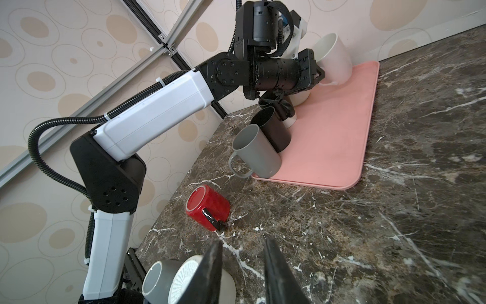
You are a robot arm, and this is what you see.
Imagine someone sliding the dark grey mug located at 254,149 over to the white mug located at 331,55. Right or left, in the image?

right

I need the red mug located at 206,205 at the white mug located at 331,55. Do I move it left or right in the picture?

right

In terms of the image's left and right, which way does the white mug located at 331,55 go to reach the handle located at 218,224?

left

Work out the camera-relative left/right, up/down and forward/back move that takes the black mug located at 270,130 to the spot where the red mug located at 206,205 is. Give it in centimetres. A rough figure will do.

16 cm left, 17 cm down, 3 cm back

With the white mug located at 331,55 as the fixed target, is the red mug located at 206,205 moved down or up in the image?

up

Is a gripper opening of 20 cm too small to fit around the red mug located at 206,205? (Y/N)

N

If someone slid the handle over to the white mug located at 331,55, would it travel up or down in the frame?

up

